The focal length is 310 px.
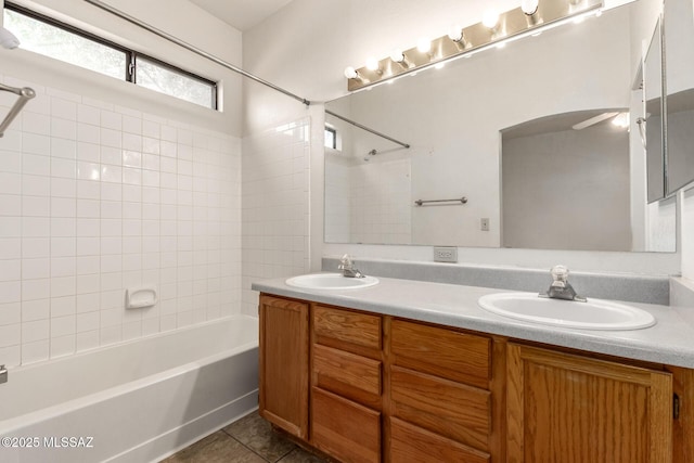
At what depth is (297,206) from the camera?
2266 millimetres

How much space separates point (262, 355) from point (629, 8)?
2.26m

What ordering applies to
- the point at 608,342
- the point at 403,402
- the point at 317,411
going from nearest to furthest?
the point at 608,342 < the point at 403,402 < the point at 317,411

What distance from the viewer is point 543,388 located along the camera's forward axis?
870mm

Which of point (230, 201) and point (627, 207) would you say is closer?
point (627, 207)

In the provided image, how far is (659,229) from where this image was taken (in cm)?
117

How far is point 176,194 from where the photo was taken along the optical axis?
230 centimetres

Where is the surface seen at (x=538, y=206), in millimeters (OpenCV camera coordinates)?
(860, -112, 1381)

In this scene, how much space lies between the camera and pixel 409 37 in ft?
5.90

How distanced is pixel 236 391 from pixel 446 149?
6.18ft

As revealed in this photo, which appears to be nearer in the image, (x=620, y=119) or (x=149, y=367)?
(x=620, y=119)

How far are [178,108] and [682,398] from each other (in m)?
2.91

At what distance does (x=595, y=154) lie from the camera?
1266 mm

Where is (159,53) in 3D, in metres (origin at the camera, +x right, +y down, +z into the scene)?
(-1.34, -1.27, 2.20)

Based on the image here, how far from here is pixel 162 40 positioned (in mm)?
2209

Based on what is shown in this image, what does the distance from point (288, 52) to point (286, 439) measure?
8.53 feet

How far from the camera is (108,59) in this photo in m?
2.04

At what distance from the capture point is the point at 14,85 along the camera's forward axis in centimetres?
163

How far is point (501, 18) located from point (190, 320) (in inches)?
108

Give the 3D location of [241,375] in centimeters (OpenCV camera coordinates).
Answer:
(-66, 89, 191)

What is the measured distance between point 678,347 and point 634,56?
1.13 metres

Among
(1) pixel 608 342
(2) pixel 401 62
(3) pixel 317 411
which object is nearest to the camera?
(1) pixel 608 342
